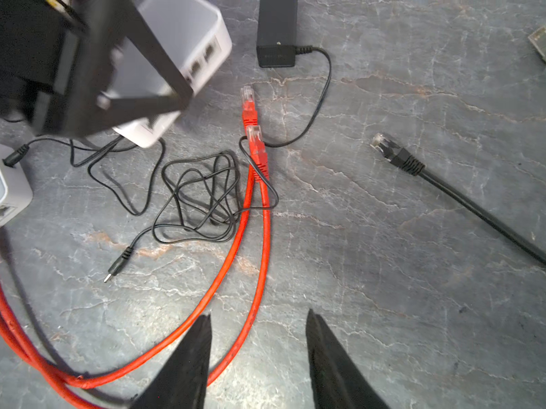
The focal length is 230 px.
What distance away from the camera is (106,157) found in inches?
8.59

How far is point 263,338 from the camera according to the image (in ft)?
0.611

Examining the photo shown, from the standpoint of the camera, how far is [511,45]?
21.0 centimetres

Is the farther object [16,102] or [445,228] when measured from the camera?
[445,228]

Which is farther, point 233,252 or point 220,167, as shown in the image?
point 220,167

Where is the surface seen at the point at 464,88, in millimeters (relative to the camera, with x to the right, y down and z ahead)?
(165, -95, 207)

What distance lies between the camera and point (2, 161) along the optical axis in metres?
0.207

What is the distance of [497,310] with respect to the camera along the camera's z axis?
0.594 ft

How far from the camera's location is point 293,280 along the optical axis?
191 mm

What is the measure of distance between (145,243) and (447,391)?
25.7cm

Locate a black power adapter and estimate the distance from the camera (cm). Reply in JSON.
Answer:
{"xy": [276, 34], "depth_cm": 19.7}

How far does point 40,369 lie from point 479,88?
431mm

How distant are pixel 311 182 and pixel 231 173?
0.071 meters

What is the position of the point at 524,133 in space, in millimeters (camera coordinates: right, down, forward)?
(204, -55, 199)

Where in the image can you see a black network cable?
(396, 152)

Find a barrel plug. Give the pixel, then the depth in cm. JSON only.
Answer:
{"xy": [115, 268], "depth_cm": 19.3}

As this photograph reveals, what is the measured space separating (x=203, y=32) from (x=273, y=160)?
104mm

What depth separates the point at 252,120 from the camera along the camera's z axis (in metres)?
0.205

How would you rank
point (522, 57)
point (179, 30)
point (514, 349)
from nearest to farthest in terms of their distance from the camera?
1. point (179, 30)
2. point (514, 349)
3. point (522, 57)

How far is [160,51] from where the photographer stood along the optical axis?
115 millimetres
